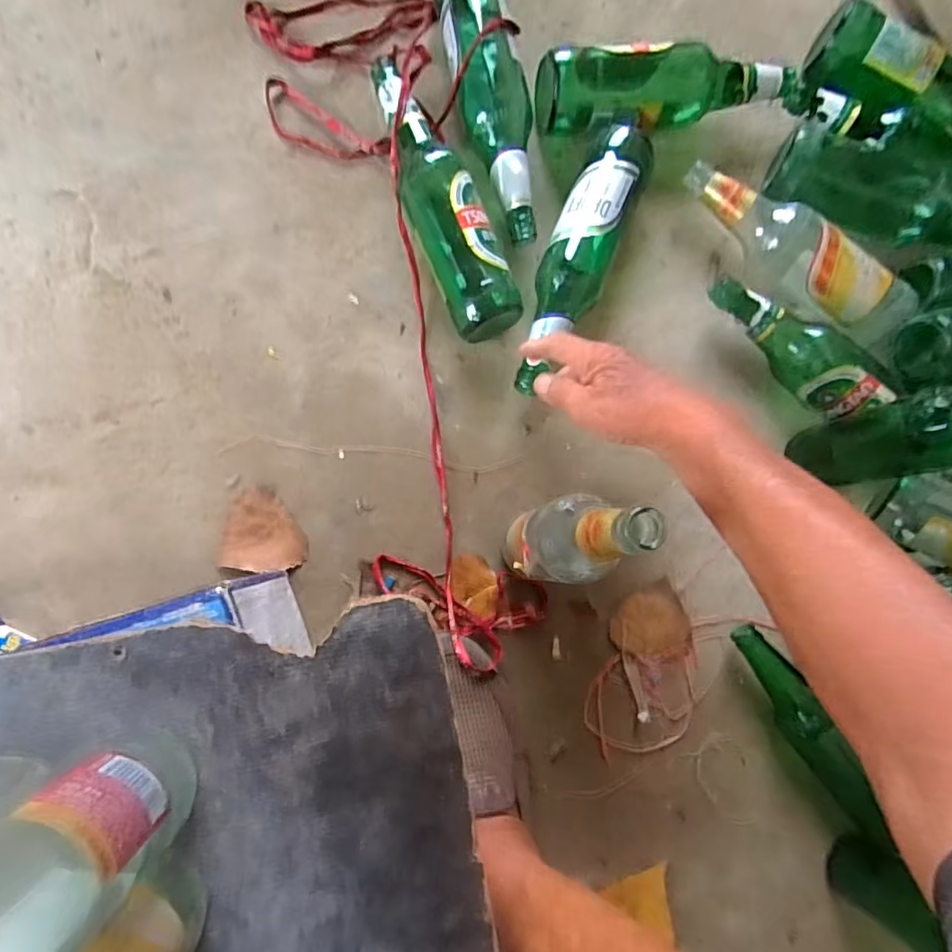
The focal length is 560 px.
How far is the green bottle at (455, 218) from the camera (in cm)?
53.3
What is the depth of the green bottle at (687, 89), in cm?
56.4
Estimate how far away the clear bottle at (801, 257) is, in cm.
57.3
